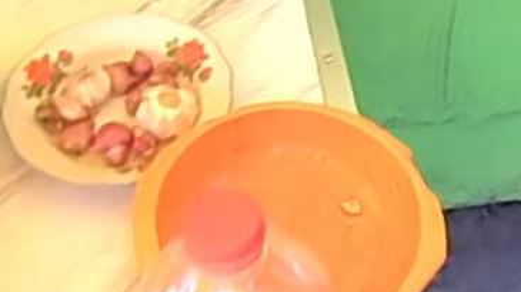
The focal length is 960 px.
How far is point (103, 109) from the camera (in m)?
0.772
